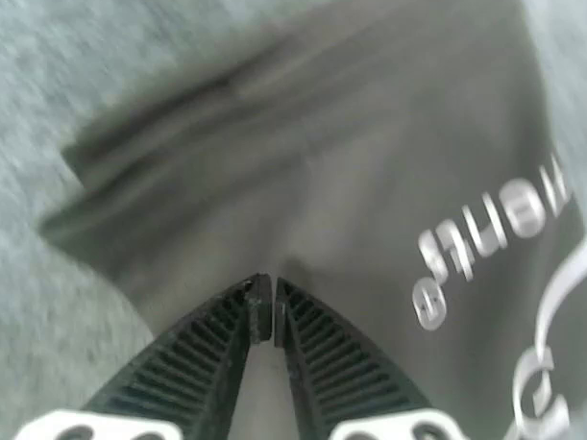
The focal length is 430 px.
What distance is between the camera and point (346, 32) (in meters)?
0.138

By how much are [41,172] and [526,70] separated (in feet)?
0.564

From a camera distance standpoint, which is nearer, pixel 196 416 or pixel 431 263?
pixel 196 416

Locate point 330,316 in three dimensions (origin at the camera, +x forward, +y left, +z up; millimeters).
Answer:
(113, -10, -25)

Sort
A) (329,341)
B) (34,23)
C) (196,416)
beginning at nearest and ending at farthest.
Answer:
(196,416) < (329,341) < (34,23)

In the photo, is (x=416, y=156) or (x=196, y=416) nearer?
(x=196, y=416)

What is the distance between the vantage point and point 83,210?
0.144 metres

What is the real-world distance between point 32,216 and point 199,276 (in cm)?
6.3

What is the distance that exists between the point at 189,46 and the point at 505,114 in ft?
0.358

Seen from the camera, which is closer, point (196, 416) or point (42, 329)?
point (196, 416)

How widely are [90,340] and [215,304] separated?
73 millimetres

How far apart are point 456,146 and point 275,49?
6.9cm

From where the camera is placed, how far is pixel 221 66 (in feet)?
0.448

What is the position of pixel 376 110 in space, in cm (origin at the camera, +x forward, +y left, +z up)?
(14.2, -2.7, 3.6)

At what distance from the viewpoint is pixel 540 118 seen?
0.152 m

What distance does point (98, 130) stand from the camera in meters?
0.140

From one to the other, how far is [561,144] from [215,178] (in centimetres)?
12.7

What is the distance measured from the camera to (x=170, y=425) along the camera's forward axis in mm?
75

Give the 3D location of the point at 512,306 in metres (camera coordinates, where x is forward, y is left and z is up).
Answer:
(0.156, -0.079, -0.031)

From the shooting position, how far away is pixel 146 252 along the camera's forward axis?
0.475 feet

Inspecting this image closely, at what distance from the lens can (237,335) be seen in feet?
0.354

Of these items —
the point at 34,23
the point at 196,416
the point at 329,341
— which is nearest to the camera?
the point at 196,416

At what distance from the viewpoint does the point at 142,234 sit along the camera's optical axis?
0.144m
